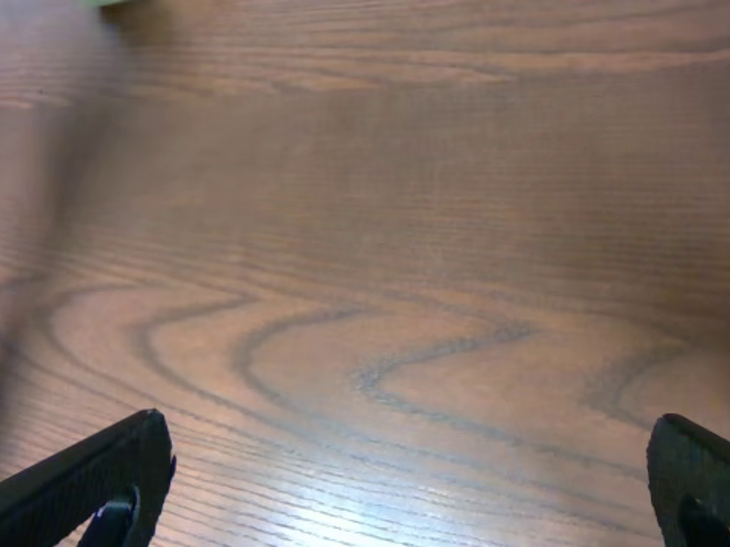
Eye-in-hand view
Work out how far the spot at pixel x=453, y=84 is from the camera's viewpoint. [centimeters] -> 35.8 centimeters.
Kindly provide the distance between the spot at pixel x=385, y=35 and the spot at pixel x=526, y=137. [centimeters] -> 15.7 centimeters.
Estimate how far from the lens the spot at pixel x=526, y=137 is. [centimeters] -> 32.2 centimeters.
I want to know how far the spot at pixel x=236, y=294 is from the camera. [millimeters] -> 369 millimeters.
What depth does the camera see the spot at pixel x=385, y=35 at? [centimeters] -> 39.8 centimeters.
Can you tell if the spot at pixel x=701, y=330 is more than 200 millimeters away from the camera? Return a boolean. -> True
